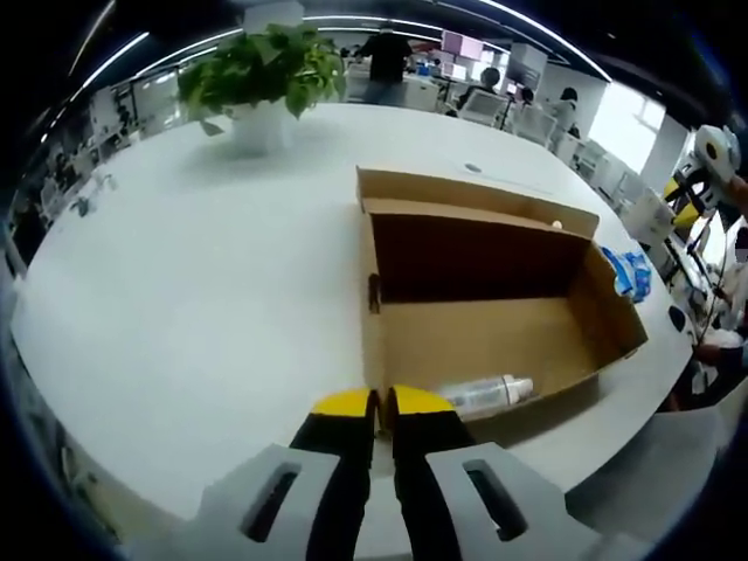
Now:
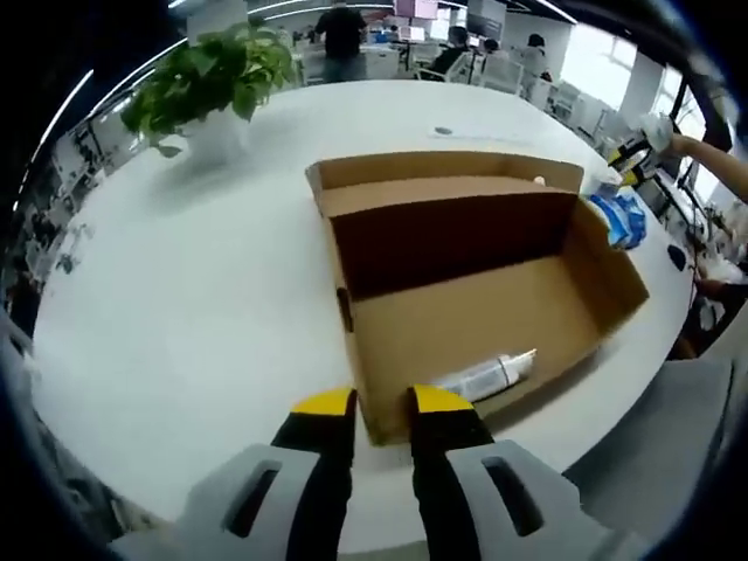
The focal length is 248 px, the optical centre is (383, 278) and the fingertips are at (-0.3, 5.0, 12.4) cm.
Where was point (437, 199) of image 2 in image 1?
[469, 219]
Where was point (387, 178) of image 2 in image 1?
[419, 199]
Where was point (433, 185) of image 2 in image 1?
[463, 211]
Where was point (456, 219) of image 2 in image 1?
[481, 242]
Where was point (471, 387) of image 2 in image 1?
[474, 401]
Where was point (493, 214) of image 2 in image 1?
[514, 244]
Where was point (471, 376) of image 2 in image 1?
[476, 391]
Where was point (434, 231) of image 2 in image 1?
[460, 250]
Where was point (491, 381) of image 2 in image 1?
[493, 399]
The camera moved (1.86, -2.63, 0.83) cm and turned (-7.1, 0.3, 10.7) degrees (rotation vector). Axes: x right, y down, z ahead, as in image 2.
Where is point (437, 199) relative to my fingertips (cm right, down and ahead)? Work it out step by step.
Match in image 1: (469, 219)
Lens distortion: small
Without the rotation = (469, 219) rotated by (7.1, -0.3, -10.7) degrees = (455, 170)
Disparity in y = 170 − 199 = -29 px
Pixels from centre = 170 − 278 = -108 px
Depth = (focal length × move down − pixels from centre × move ahead) / disparity = (248 × (-2.63) − (-108) × 0.83) / (-29) = (-652.24 − (-89.64)) / (-29) = -562.6 / (-29) = 19.4 cm
Right of the camera ≈ 4.5 cm
Down from the camera ≈ -6.5 cm
Offset = (right, down, depth) − fingertips = (4.5, -6.5, 19.4) − (-0.3, 5.0, 12.4) = (4.8, -11.5, 7.0) cm
Between the fingers? no
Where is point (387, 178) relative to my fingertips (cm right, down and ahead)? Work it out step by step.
Match in image 1: (419, 199)
Lens distortion: too large to triangulate
Estimated depth ≈ 31.7 cm
Right of the camera ≈ 0.6 cm
Down from the camera ≈ -13.6 cm
Offset = (right, down, depth) − fingertips = (0.6, -13.6, 31.7) − (-0.3, 5.0, 12.4) = (0.9, -18.6, 19.3) cm
Between the fingers? no
